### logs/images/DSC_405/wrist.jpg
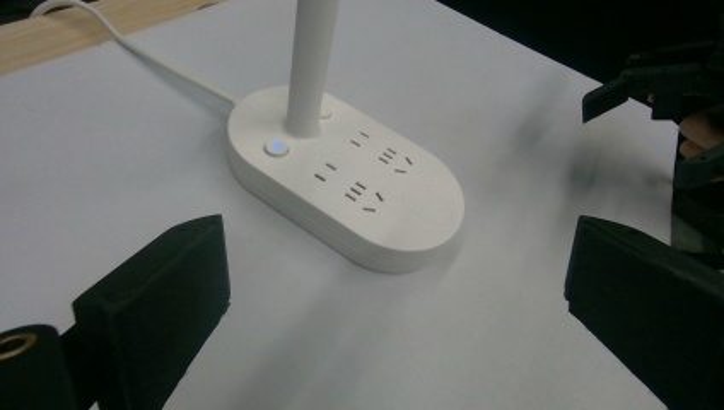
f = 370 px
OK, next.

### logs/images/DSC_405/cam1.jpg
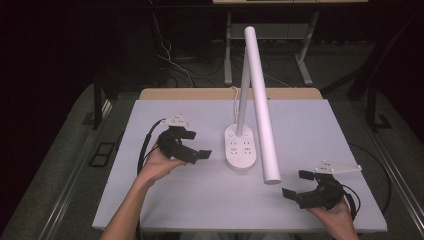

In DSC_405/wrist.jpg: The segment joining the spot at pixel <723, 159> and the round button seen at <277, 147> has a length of 27.8 cm.
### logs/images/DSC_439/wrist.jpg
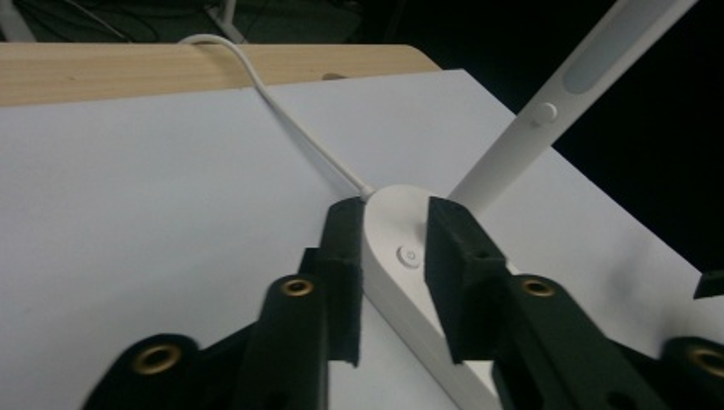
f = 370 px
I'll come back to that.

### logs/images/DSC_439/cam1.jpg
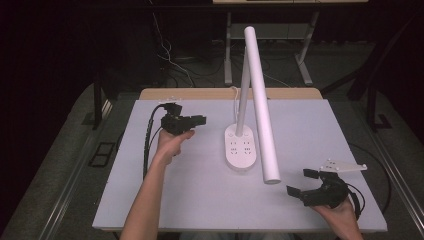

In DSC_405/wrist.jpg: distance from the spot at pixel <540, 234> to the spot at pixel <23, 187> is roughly 35.7 cm
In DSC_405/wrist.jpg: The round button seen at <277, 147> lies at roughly 24.4 cm from the camera.
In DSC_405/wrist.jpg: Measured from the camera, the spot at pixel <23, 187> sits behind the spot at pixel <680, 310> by 15.8 cm.
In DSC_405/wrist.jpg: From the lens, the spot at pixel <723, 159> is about 22.6 cm away.
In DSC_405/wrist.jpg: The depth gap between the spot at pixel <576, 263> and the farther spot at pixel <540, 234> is 21.1 cm.
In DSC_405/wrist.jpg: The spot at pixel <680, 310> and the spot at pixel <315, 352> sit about 17.3 cm from each other.
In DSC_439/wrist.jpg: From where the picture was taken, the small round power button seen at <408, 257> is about 22.6 cm away.
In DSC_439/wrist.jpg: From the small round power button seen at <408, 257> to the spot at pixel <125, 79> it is 26.5 cm.
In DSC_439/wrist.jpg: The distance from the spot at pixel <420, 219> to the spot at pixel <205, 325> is 14.7 cm.
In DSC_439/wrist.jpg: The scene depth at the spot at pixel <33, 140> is 20.7 cm.
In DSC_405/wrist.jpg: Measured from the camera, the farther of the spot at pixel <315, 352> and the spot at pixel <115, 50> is the spot at pixel <115, 50>.
